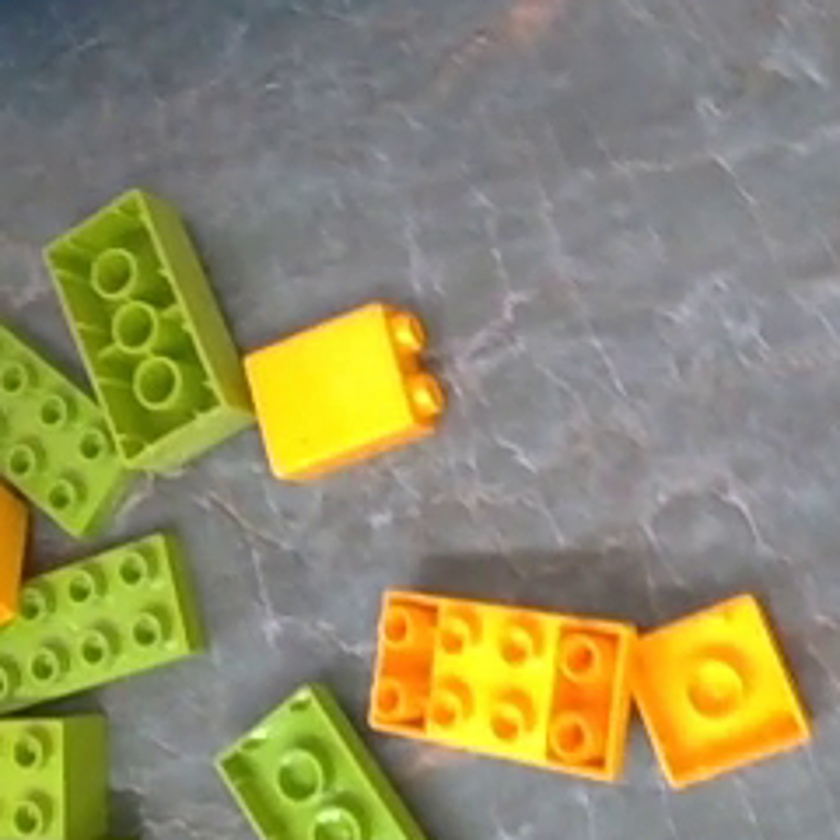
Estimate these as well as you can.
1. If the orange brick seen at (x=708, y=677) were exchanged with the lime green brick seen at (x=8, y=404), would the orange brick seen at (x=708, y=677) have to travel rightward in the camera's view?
no
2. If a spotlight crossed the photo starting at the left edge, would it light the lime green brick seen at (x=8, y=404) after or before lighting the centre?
before
